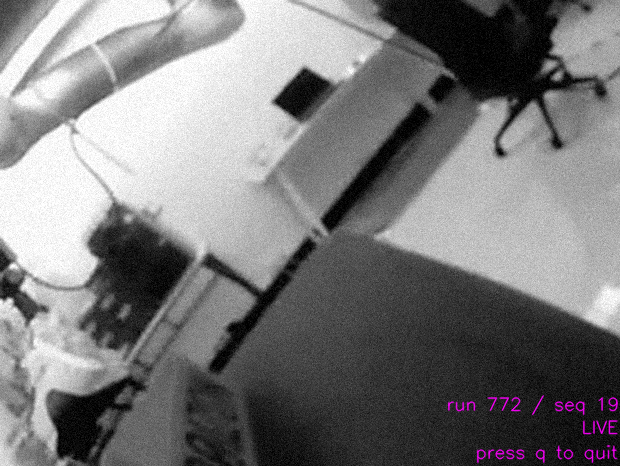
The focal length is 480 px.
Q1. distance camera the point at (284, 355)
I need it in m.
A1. 0.83 meters.

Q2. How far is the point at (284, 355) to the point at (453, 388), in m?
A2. 0.43 meters.

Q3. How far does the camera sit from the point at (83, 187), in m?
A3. 2.98 meters.

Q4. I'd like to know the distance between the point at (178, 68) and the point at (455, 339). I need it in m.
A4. 3.01 meters.

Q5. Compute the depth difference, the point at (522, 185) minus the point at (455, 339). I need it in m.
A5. 1.45 meters.

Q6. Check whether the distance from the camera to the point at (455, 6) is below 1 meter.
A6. No.

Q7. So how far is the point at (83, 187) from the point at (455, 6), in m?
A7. 2.53 meters.

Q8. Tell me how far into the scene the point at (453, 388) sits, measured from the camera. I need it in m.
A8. 0.45 meters.

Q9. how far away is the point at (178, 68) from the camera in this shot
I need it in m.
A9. 3.02 meters.

